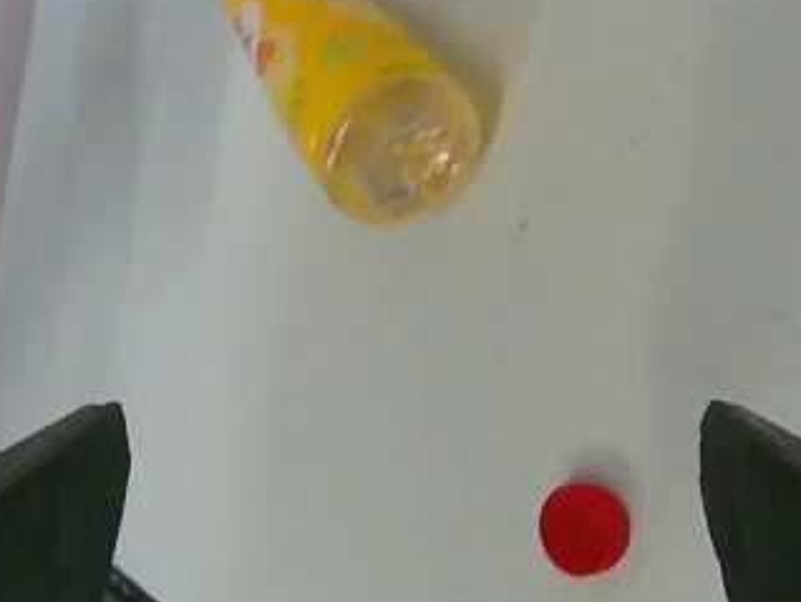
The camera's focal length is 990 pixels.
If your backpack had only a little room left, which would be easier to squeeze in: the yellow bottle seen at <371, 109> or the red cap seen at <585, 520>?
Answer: the red cap
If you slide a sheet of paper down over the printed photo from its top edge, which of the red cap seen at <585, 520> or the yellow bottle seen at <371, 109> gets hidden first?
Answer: the yellow bottle
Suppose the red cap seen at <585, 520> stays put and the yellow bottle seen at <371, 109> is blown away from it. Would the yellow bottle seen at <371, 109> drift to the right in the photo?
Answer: no
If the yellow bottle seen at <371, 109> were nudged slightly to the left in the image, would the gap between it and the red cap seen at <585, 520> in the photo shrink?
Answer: no
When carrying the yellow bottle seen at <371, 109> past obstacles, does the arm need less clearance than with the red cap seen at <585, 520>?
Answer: no
